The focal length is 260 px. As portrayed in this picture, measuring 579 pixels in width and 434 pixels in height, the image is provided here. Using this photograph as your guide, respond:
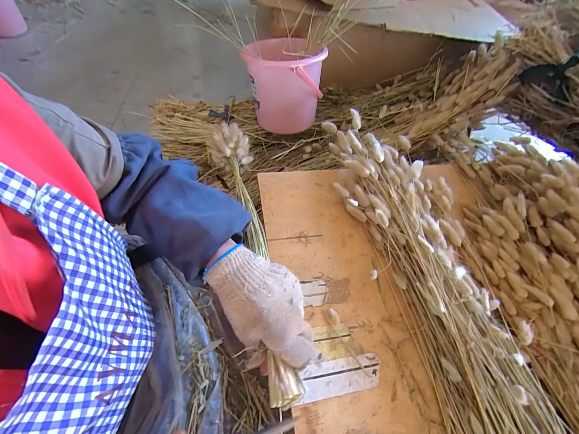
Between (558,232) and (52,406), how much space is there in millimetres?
616

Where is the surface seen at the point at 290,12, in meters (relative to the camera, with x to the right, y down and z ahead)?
(0.003, -0.515, 0.653)

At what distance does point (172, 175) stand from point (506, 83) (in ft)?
2.79

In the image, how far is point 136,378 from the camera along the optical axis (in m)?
0.23

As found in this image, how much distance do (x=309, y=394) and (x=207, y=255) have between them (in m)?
0.21

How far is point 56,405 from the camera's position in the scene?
160 millimetres

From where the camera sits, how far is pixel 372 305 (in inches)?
15.23

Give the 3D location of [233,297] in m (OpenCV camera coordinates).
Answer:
(-0.055, 0.079, 0.254)

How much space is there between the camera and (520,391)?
281mm

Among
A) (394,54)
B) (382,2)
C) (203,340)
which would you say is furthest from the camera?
(394,54)

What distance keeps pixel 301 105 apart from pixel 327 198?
34.2 centimetres

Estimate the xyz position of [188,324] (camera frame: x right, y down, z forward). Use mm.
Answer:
(-145, 156, 376)

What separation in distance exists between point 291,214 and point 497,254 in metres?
0.34

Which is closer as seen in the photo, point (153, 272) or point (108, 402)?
point (108, 402)

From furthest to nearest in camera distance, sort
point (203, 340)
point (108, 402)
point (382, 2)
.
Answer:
point (382, 2), point (203, 340), point (108, 402)

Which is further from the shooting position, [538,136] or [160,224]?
[538,136]

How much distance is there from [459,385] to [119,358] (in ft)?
1.23

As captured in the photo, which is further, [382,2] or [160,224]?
[382,2]

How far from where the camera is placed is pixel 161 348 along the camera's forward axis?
32.7cm

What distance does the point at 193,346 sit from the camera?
357 mm

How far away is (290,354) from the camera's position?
0.802 ft

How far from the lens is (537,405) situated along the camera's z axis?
279 millimetres

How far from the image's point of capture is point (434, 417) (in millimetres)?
318
